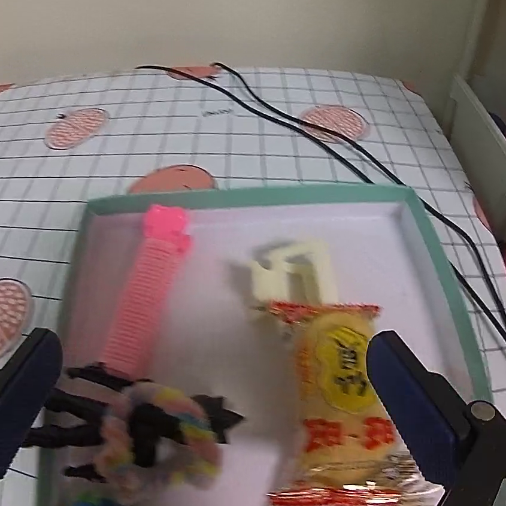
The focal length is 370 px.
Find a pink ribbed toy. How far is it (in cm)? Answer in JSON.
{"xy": [166, 245], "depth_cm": 21.8}
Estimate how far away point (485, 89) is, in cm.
39.6
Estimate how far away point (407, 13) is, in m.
0.364
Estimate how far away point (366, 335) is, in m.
0.152
